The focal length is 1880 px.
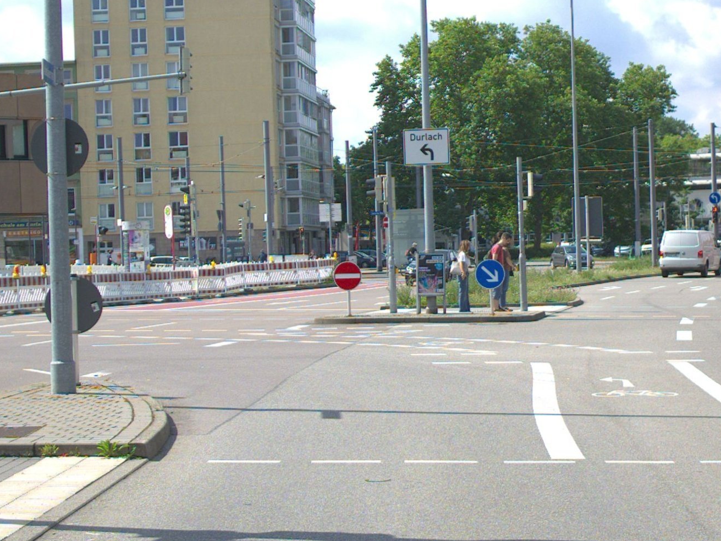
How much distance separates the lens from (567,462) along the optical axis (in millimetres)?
13634

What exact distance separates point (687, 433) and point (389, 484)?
4.04 m

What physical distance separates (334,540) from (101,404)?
7.65 m

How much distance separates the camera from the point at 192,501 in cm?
1166

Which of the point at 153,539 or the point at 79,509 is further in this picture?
the point at 79,509

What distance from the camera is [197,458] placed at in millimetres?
14069

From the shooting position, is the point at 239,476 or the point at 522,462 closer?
the point at 239,476

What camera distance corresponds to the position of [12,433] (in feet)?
48.4

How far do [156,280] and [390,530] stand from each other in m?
52.7

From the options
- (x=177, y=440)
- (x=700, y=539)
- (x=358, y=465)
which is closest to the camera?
(x=700, y=539)

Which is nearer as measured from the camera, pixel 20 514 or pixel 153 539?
pixel 153 539

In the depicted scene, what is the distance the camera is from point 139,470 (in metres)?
13.2

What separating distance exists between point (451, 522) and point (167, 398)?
27.5 feet

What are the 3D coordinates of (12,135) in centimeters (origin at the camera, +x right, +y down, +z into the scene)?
(-1162, -448, 6319)

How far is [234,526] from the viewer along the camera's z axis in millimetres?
10662

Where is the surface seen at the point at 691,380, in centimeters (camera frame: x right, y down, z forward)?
(380, 126, 2156)

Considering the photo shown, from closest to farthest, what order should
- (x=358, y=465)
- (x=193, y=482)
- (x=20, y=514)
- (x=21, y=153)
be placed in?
(x=20, y=514)
(x=193, y=482)
(x=358, y=465)
(x=21, y=153)

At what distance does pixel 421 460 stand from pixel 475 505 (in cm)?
250

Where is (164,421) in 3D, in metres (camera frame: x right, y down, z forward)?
(-1.64, 1.26, 15.78)

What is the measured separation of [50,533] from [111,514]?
0.87m

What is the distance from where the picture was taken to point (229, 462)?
13654 mm

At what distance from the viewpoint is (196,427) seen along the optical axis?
16.4 meters

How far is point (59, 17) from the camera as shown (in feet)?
61.4
